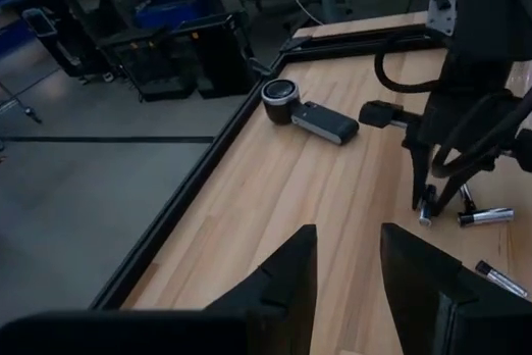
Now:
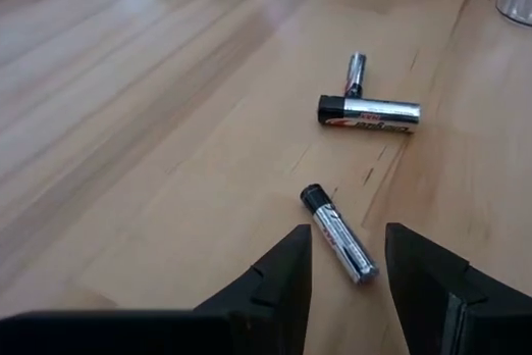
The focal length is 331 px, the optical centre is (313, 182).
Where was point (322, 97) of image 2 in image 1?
[460, 214]
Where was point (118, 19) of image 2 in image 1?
[304, 184]
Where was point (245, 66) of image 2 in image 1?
[399, 200]
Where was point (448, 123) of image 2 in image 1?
[526, 211]
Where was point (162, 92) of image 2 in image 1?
[366, 226]
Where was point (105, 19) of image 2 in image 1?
[296, 185]
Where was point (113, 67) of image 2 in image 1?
[327, 217]
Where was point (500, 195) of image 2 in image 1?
out of view
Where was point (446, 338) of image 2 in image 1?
on the gripper
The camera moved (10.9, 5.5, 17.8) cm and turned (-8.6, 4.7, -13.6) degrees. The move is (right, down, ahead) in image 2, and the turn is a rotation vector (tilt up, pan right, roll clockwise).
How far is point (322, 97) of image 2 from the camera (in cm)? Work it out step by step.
Same point in image 1: (460, 214)
Lens distortion: small
With the camera's turn undone = (460, 214) rotated by (8.6, -4.7, 13.6) degrees = (422, 194)
Parallax in x = 422 - 322 = 100 px
Pixels from centre = 422 - 313 = 109 px
Depth = (focal length * move right - pixels from centre * move ahead) / parallax = (331 * 10.9 - 109 * 17.8) / 100 = (3607.9 - 1940.2) / 100 = 1667.7 / 100 = 16.7 cm
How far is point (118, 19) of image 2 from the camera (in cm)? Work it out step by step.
Same point in image 1: (304, 184)
Lens distortion: small
With the camera's turn undone = (304, 184) rotated by (8.6, -4.7, 13.6) degrees = (282, 129)
Parallax in x = 282 - 118 = 164 px
Pixels from centre = 282 - 313 = -31 px
Depth = (focal length * move right - pixels from centre * move ahead) / parallax = (331 * 10.9 - (-31) * 17.8) / 164 = (3607.9 - (-551.8)) / 164 = 4159.7 / 164 = 25.4 cm
